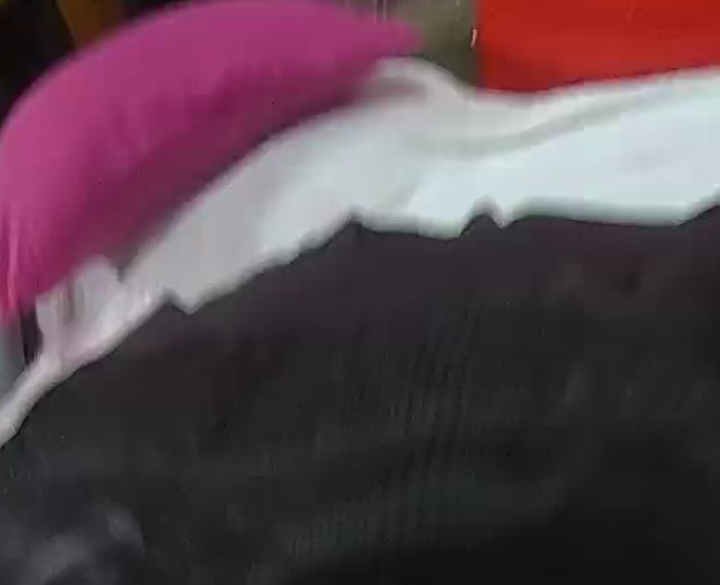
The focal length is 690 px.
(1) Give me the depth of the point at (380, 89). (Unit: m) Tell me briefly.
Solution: The distance between the lens and the point at (380, 89) is 0.600 m.
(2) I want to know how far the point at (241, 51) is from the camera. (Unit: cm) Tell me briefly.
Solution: The point at (241, 51) lies at roughly 51.5 cm from the camera.
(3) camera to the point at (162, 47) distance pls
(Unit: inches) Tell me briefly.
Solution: From the lens, the point at (162, 47) is about 21.5 in away.
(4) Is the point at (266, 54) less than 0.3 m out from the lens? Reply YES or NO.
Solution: NO
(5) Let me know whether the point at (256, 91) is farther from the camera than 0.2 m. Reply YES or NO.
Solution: YES
